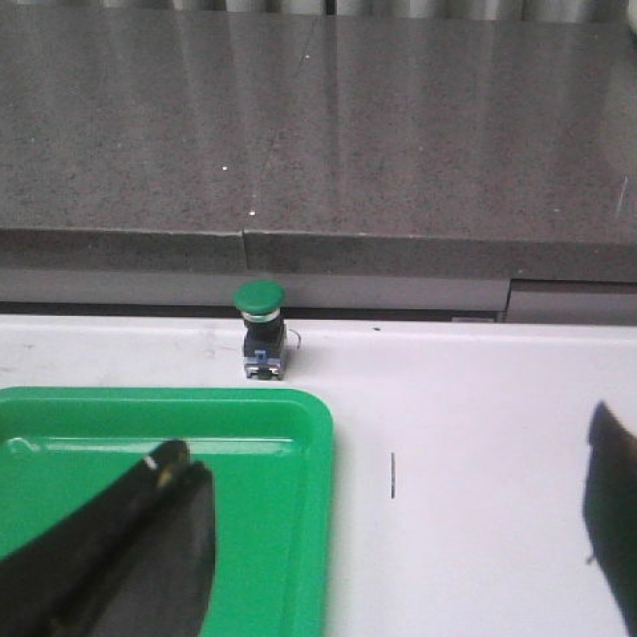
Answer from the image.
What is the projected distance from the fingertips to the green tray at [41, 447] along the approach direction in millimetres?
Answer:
303 mm
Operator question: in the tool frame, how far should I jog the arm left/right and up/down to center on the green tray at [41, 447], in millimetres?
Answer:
Left 246 mm, down 190 mm
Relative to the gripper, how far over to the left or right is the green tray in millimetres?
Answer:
Left 246 mm
